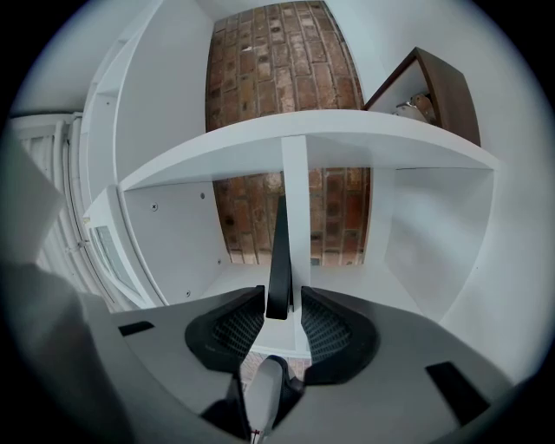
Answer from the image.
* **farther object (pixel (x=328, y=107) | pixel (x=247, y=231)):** Pixel (x=247, y=231)
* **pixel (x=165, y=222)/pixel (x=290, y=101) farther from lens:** Pixel (x=290, y=101)
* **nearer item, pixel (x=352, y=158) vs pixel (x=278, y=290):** Pixel (x=278, y=290)
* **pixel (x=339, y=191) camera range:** 35.8 centimeters
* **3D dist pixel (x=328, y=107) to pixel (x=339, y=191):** 24.8 centimeters
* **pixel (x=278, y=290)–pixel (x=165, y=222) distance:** 23.1 centimeters
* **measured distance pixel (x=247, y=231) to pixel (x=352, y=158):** 38.2 centimeters
